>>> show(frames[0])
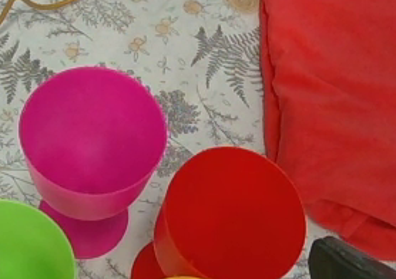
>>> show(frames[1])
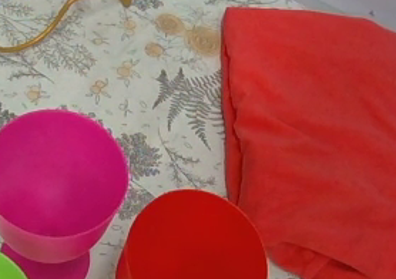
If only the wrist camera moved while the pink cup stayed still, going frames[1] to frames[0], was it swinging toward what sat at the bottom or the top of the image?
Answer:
the bottom
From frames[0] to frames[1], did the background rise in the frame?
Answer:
no
